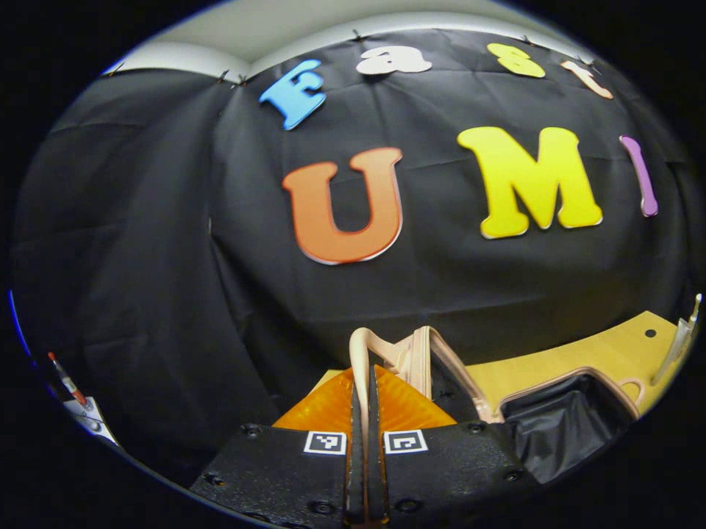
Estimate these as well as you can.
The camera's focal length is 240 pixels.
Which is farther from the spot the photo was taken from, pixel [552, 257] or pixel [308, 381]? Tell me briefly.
Pixel [308, 381].
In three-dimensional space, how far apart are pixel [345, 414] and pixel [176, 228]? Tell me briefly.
Looks like 0.704m.
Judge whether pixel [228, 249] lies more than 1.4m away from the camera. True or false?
false
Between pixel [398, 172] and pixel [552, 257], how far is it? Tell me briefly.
0.405m or so.
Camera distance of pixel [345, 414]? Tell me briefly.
About 0.084m from the camera.
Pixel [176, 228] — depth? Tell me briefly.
0.533m or so.
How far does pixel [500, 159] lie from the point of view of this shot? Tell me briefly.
Roughly 0.390m.
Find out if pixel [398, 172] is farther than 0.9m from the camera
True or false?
false
